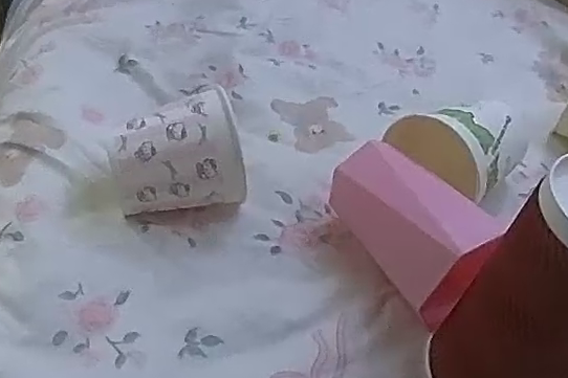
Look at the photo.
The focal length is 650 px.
Input: If the image is cropped to the columns between its left edge and the dark red ribbed cup @ x=548, y=305's center, is the pink kitty-print cup @ x=175, y=154's center inside the crop?
Output: yes
Input: Of the pink kitty-print cup @ x=175, y=154 and the dark red ribbed cup @ x=548, y=305, how many sit further left in the photo than the dark red ribbed cup @ x=548, y=305: none or one?
Output: one
Input: Suppose the gripper picks items starting from the bottom of the frame and working up. Which of the pink kitty-print cup @ x=175, y=154 or the dark red ribbed cup @ x=548, y=305 does it pick second?
Output: the pink kitty-print cup
